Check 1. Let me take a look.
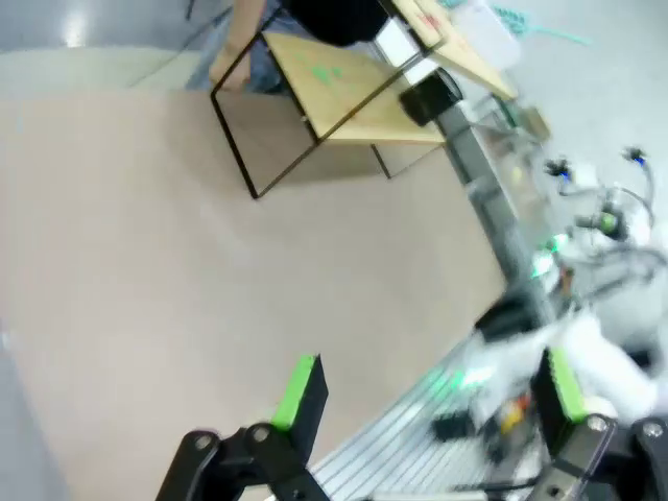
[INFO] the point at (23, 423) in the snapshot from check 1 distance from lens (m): 0.260
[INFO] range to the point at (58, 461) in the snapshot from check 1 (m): 0.273
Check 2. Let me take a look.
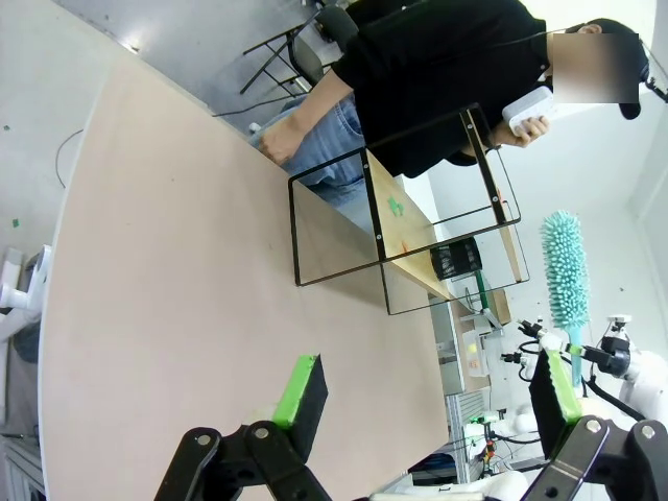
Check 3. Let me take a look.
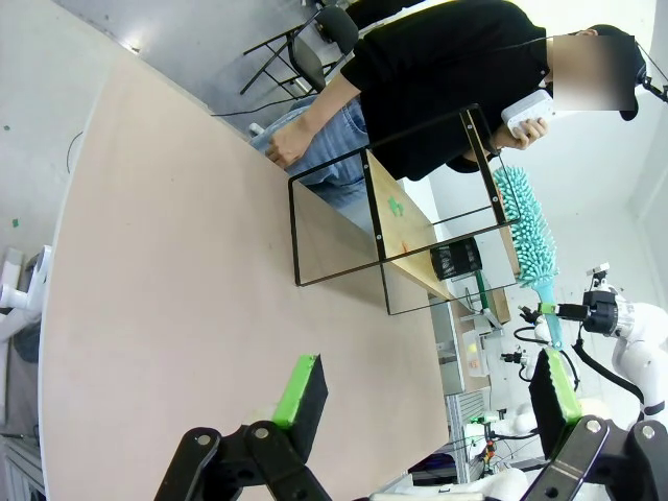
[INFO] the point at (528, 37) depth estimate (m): 0.717
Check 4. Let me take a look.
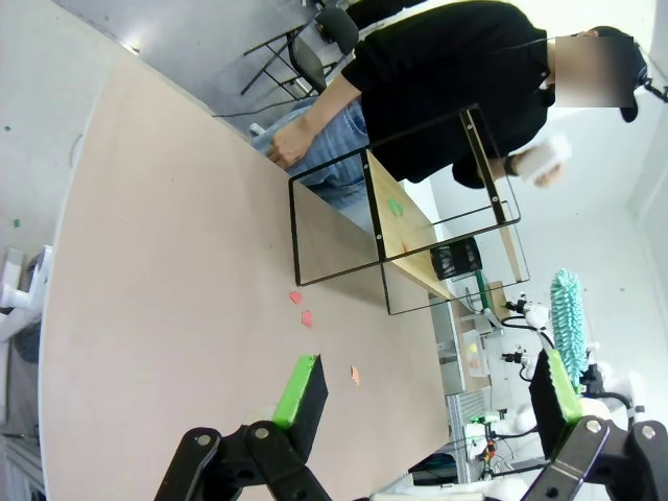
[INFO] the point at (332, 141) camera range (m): 0.951
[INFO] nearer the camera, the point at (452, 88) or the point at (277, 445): point at (277, 445)
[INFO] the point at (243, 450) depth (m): 0.095
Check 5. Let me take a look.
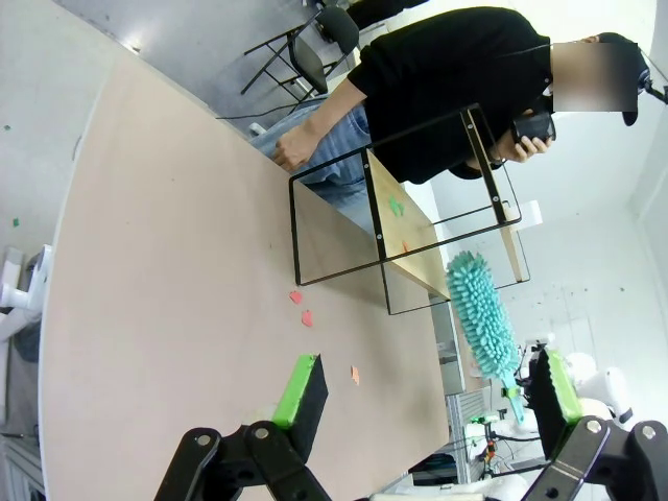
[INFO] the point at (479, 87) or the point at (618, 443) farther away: point at (479, 87)
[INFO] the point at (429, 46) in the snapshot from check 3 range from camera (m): 0.757
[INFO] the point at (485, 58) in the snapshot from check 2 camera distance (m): 0.735
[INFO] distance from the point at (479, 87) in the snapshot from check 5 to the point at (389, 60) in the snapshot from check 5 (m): 0.223
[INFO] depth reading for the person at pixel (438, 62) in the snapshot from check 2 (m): 0.769
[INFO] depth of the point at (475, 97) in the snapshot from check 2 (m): 0.798
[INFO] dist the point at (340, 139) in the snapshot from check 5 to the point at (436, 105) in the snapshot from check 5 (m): 0.263
